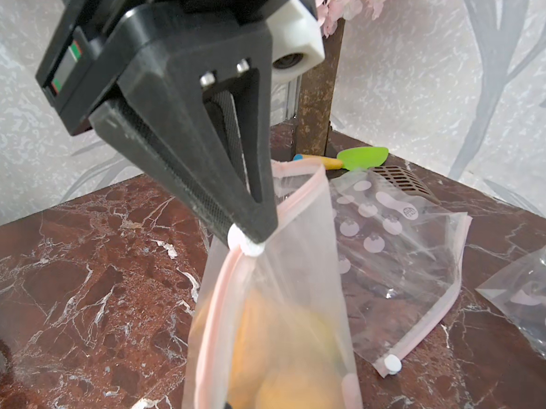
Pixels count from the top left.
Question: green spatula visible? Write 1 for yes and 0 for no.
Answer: 1

